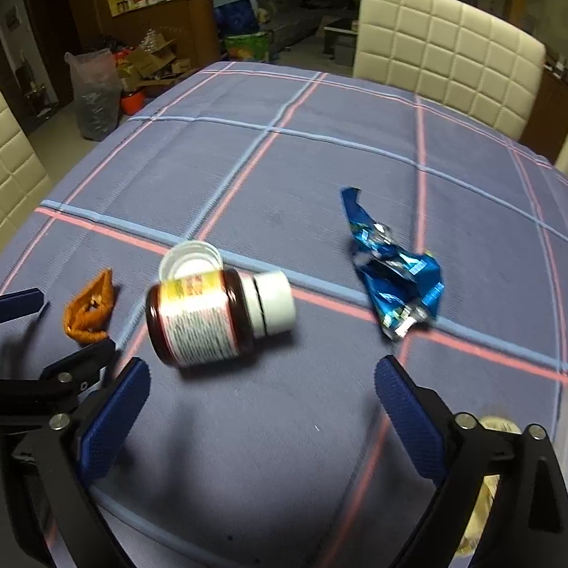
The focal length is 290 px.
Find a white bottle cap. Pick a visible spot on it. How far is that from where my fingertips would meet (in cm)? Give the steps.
Where the fingertips would meet: pixel (264, 364), depth ≈ 12.9 cm
White bottle cap: pixel (269, 299), depth ≈ 13.4 cm
Forward = object depth − fingertip depth = 13.4 − 12.9 = 0.5 cm
Right of the fingertips ≈ 0.2 cm
Down from the fingertips ≈ -2.9 cm
Distance = √(forward² + right² + down²) = √(0.5² + 0.2² + (-2.9)²) = 2.9 cm
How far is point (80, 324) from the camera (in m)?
0.153
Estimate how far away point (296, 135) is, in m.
0.262
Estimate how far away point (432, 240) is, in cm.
19.2
